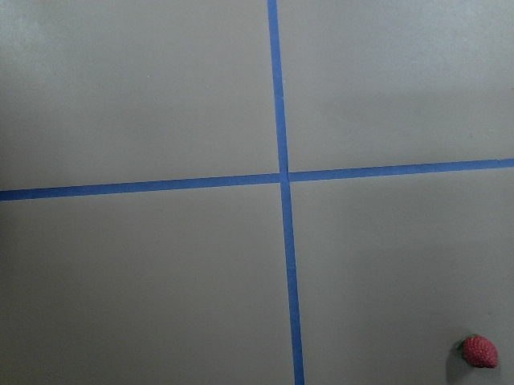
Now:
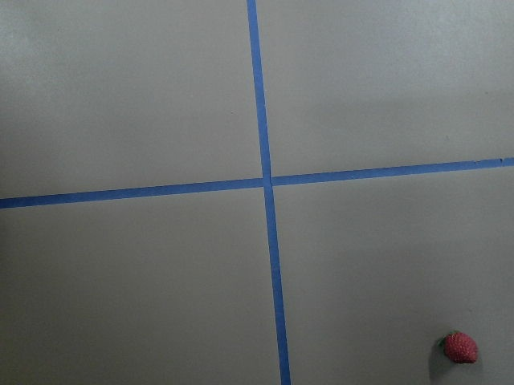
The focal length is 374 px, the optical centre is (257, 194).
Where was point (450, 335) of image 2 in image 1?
[469, 339]
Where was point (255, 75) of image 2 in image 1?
[274, 66]
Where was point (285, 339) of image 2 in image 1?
[300, 340]
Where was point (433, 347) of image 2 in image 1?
[450, 351]
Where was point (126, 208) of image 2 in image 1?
[138, 202]
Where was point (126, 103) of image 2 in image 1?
[139, 93]
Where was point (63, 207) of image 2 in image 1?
[73, 199]
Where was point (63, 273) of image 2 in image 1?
[72, 268]
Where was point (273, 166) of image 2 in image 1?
[290, 161]
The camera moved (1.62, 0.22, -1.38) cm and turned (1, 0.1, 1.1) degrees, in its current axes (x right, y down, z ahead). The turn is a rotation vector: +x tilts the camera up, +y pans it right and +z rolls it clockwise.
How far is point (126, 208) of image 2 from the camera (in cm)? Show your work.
Same point in image 1: (138, 202)
Lens distortion: small
Corrected for the turn = (138, 202) rotated by (-1, -0.1, -1.1) degrees = (137, 211)
Shift in x = 137 - 126 = 11 px
Pixels from centre = 137 - 257 = -120 px
Depth = (focal length * move right - pixels from centre * move ahead) / shift = (374 * 1.62 - (-120) * (-1.38)) / 11 = (605.88 - 165.6) / 11 = 440.28 / 11 = 40.0 cm
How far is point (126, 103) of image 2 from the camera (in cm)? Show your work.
Same point in image 1: (139, 93)
Lens distortion: small
Corrected for the turn = (139, 93) rotated by (-1, -0.1, -1.1) degrees = (137, 102)
Shift in x = 137 - 126 = 11 px
Pixels from centre = 137 - 257 = -120 px
Depth = (focal length * move right - pixels from centre * move ahead) / shift = (374 * 1.62 - (-120) * (-1.38)) / 11 = (605.88 - 165.6) / 11 = 440.28 / 11 = 40.0 cm
